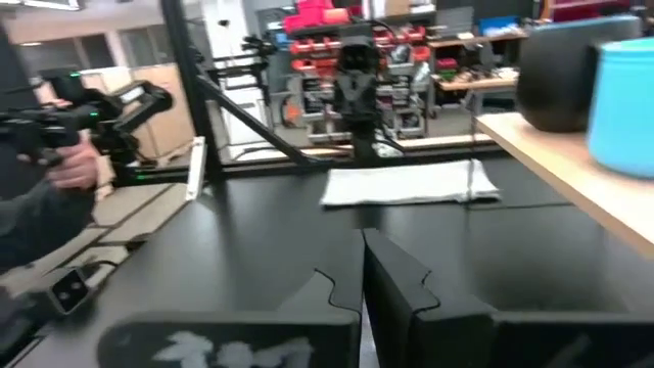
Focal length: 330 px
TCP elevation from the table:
206 mm.
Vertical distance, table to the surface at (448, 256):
0 mm.
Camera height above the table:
267 mm.
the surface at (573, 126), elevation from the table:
159 mm.
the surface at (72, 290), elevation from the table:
25 mm.
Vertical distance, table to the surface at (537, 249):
0 mm.
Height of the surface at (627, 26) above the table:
249 mm.
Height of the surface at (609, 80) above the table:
219 mm.
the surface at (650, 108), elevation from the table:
202 mm.
